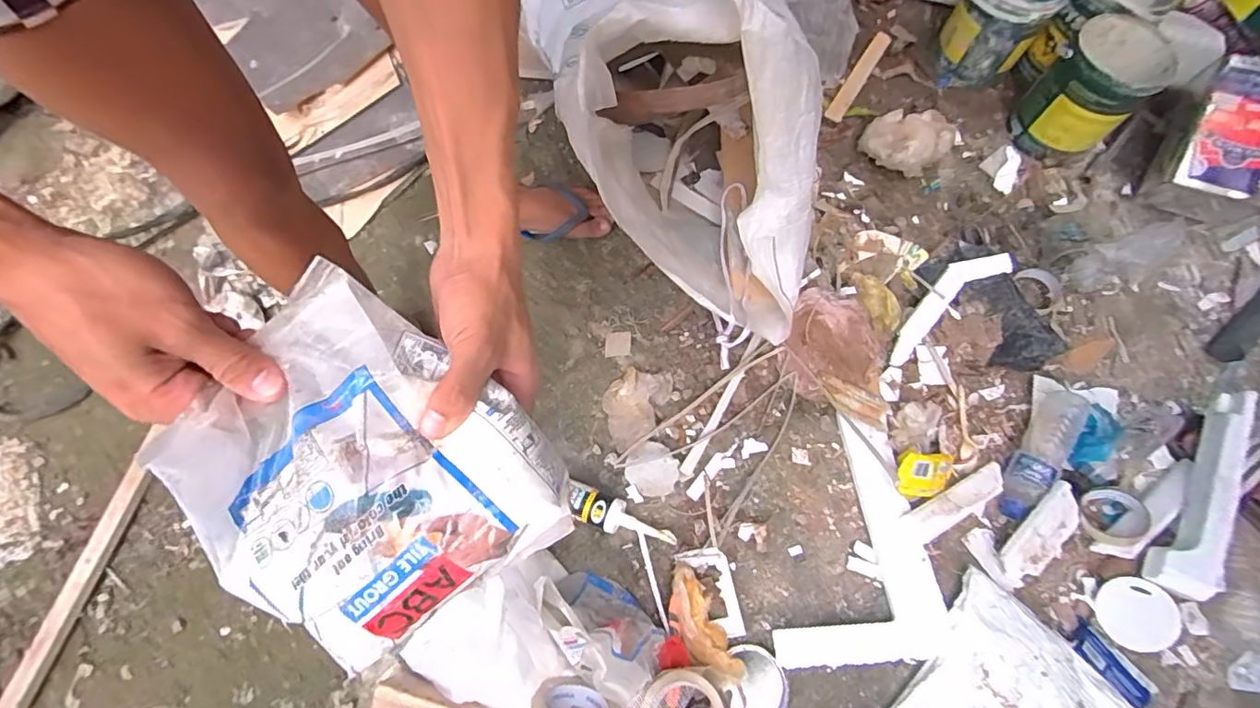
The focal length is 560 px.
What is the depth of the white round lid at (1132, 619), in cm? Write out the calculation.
Endpoints: (1094, 614), (1182, 615)
True span ~ 12.3 cm
Span in the image = sqrt((1182 - 1094)**2 + (615 - 614)**2) = 88 px
Depth = focal length * true span / span in the image = 560 * 12.3 / 88 = 78.3 cm
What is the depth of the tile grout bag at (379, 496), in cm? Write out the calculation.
Endpoints: (292, 291), (562, 539)
True span ~ 20.7 cm
Span in the image = sqrt((562 - 292)**2 + (539 - 291)**2) = 367 px
Depth = focal length * true span / span in the image = 560 * 20.7 / 367 = 31.6 cm
